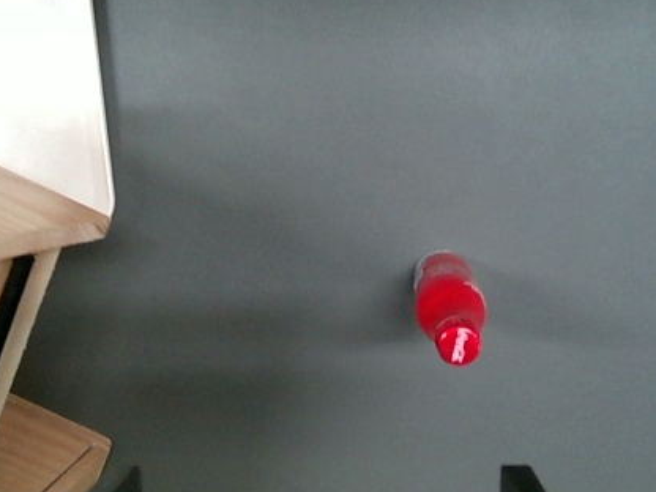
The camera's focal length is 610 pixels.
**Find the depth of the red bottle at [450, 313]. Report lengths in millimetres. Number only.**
409

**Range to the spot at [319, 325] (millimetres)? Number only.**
582

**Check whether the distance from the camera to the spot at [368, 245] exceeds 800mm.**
no

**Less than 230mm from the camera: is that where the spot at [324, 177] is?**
no

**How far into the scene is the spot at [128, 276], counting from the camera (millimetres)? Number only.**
595

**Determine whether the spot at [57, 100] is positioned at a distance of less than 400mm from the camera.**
no

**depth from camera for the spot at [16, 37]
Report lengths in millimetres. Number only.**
565

